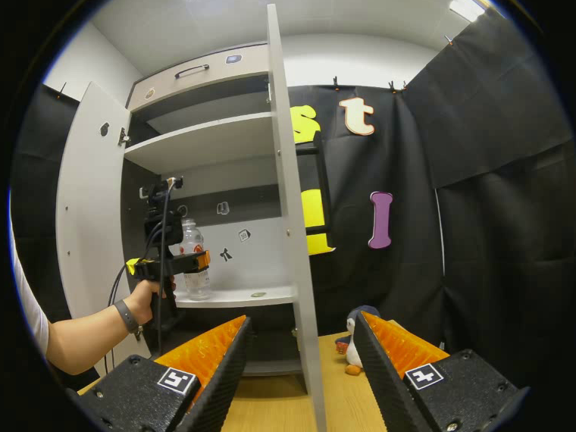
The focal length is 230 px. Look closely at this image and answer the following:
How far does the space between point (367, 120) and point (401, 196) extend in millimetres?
464

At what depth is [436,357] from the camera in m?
0.070

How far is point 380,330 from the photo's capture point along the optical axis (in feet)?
0.362

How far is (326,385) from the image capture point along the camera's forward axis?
42.5 cm

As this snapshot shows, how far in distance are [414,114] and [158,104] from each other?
120.0cm

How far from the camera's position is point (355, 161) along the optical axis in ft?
3.178

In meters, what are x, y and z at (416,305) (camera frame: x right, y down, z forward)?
(0.649, 0.492, 0.934)

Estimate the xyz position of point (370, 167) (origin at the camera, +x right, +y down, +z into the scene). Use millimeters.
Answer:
(373, -261, 978)

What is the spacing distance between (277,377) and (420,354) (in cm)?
66.2

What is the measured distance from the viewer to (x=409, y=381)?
0.054 metres

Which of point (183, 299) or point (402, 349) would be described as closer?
point (402, 349)

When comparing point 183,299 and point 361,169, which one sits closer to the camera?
point 183,299

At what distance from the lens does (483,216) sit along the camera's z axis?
704 mm

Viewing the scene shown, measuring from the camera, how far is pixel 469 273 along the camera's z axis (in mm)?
783

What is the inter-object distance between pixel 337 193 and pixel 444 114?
0.740m

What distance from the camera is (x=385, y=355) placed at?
0.083 meters

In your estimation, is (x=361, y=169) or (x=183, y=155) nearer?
(x=183, y=155)
